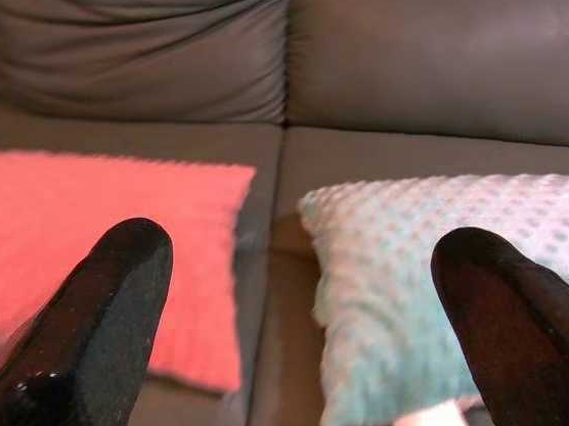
<question>Which object lies further away from the lens, the spot at (125,401) or the spot at (292,332)?
A. the spot at (292,332)
B. the spot at (125,401)</question>
<answer>A.</answer>
<question>Find the distance between the spot at (197,192) and the spot at (157,386).
A. 34.0 cm
B. 18.2 cm</question>
<answer>B.</answer>
<question>what is distance of the spot at (157,386) to the camera
A. 23.4 cm
B. 35.1 cm</question>
<answer>B.</answer>
<question>The spot at (197,192) or the spot at (193,385), which one's closer?
A. the spot at (193,385)
B. the spot at (197,192)</question>
<answer>A.</answer>
<question>How far do you reckon the spot at (239,324) is from the spot at (292,332)?
A. 2.9 cm
B. 5.2 cm
C. 1.7 cm
D. 0.9 cm</question>
<answer>B.</answer>
<question>For this image, determine the depth of the spot at (239,324).
A. 70.1 cm
B. 40.7 cm</question>
<answer>B.</answer>
<question>I need to know: is the spot at (24,206) over 20 cm from the camera?
A. Yes
B. No</question>
<answer>A.</answer>
<question>Please estimate how far the spot at (125,401) lies from the spot at (193,385).
A. 113.6 cm
B. 220.1 cm
C. 58.6 cm
D. 30.3 cm</question>
<answer>D.</answer>
